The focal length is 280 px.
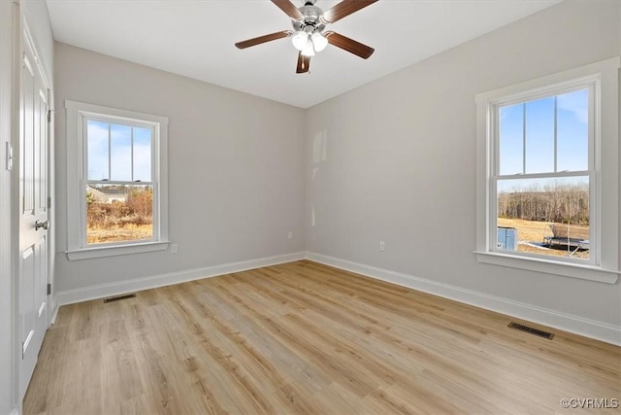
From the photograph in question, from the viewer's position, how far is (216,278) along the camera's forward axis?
395 cm

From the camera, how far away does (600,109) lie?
224 cm

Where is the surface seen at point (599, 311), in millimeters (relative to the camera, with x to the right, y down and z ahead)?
(2322, 835, 2244)

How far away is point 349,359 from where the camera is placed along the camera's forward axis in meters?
1.99

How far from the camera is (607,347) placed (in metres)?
2.12

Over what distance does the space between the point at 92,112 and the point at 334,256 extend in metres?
3.72

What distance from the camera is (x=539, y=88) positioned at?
8.30 feet

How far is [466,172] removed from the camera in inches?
119

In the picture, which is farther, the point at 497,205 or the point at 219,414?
the point at 497,205

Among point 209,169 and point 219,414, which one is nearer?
point 219,414

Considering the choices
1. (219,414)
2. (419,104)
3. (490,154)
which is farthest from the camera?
(419,104)

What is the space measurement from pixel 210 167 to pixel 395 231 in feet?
9.06

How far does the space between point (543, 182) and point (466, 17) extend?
1698 millimetres

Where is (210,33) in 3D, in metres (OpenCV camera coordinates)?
(-1.02, -1.77, 2.84)

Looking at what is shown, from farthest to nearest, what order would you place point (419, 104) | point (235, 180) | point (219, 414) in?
point (235, 180) > point (419, 104) > point (219, 414)

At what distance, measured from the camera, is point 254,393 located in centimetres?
165

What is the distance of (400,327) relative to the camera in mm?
2479

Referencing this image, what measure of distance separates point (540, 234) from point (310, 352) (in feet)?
7.88

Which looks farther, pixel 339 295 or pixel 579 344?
pixel 339 295

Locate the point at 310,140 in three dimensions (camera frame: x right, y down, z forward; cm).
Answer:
(-1, -122, 507)

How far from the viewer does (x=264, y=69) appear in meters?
3.62

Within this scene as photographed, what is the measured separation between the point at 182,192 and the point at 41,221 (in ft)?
5.74

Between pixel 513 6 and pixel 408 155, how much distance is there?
1.66m
